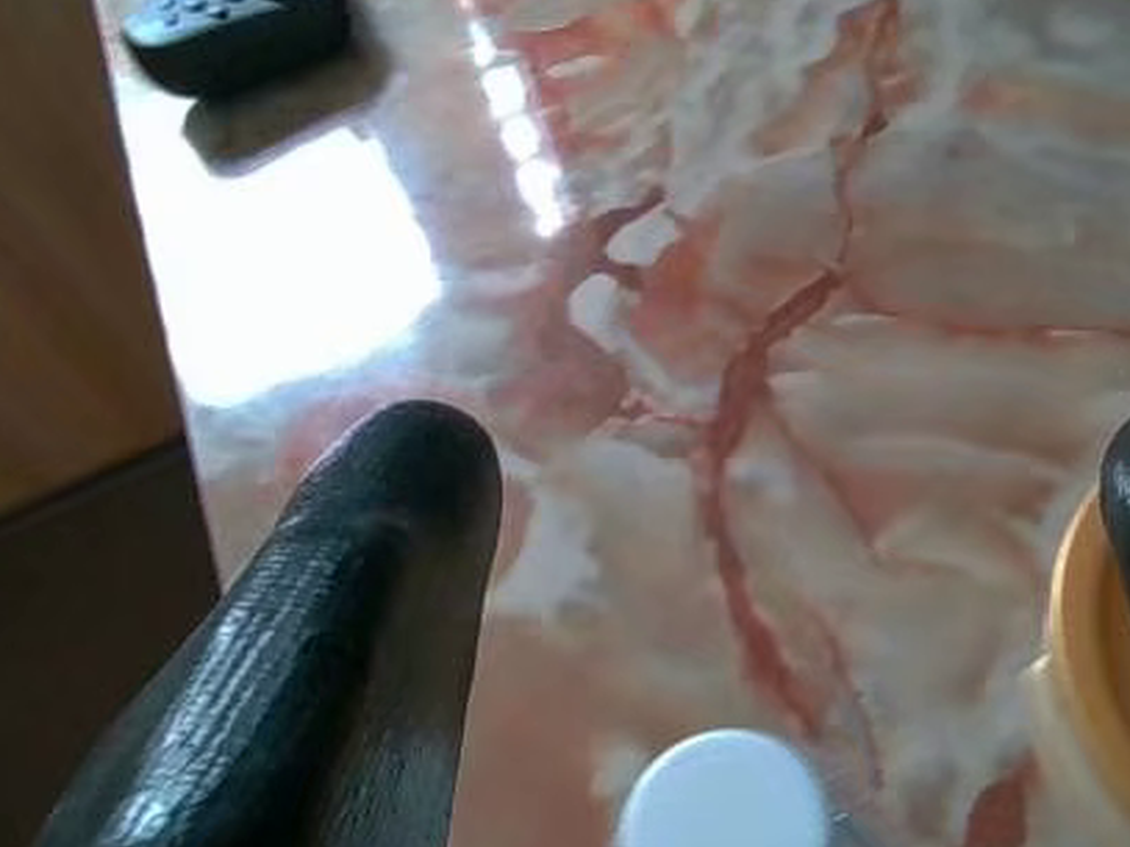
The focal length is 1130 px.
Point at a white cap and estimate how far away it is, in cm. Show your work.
Position in the image: (723, 842)
Endpoints: (617, 838), (828, 838)
Apparent span = 828 - 617 = 211 px
Actual span ≈ 2.9 cm
Distance = focal length * actual span / apparent span = 1130 * 2.9 / 211 = 15.5 cm
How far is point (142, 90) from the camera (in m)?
0.517
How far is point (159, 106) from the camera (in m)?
0.509
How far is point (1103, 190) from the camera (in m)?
0.411
